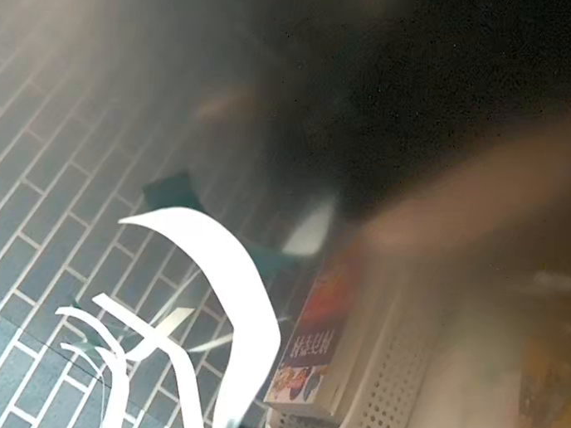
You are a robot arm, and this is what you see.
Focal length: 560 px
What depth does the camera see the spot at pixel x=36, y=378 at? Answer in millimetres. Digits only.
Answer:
762
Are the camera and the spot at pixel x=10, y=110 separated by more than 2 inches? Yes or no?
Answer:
yes
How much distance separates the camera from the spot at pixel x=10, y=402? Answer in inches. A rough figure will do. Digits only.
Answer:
29
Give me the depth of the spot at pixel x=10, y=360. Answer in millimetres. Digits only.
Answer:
751
